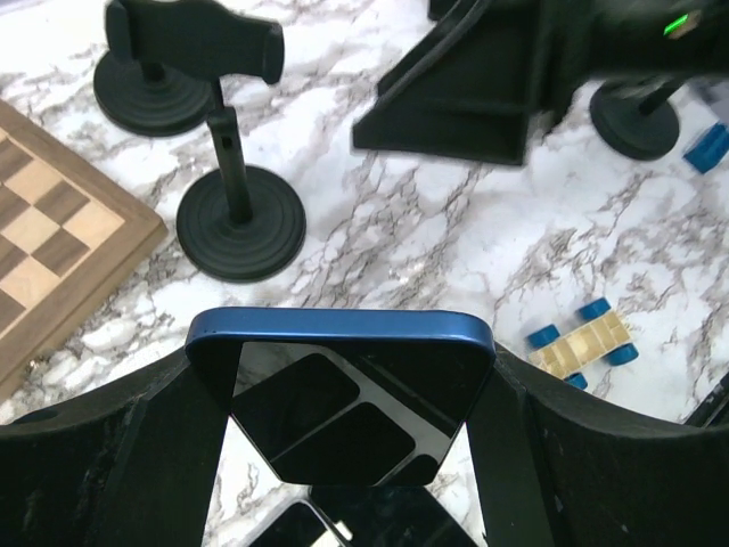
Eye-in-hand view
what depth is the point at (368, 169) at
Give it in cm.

Around 44.7 cm.

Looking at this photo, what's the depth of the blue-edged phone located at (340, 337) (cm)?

Around 9.4 cm.

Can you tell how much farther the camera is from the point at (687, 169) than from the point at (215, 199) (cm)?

Around 13.9 cm.

